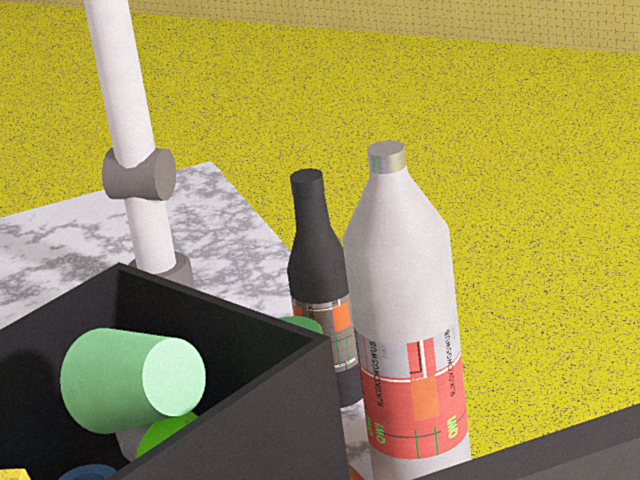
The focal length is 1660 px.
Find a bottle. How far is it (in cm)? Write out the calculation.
Position in the image: (405, 323)
Edges: (352, 315), (455, 302)
Apparent size = sqrt((455 - 352)^2 + (315 - 302)^2) = 104 px
Real size ≈ 8.6 cm
Depth = focal length * real size / apparent size = 1660 * 8.6 / 104 = 137.3 cm
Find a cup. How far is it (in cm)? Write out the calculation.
Position in the image: (129, 379)
Edges: (61, 381), (204, 381)
Apparent size = 204 - 61 = 143 px
Real size ≈ 11.9 cm
Depth = focal length * real size / apparent size = 1660 * 11.9 / 143 = 138.1 cm
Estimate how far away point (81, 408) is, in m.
1.340
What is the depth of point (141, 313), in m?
1.507
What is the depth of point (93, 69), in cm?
465.5
